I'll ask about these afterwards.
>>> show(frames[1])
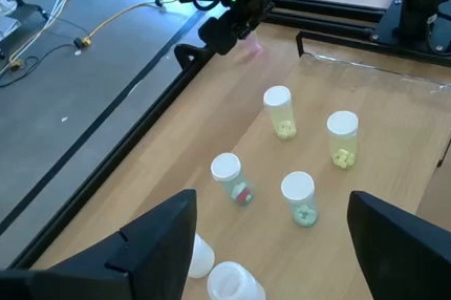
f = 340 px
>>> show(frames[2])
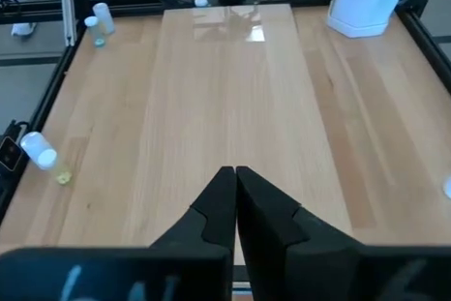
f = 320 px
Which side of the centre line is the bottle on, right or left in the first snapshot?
right
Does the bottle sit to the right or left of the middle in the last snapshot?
left
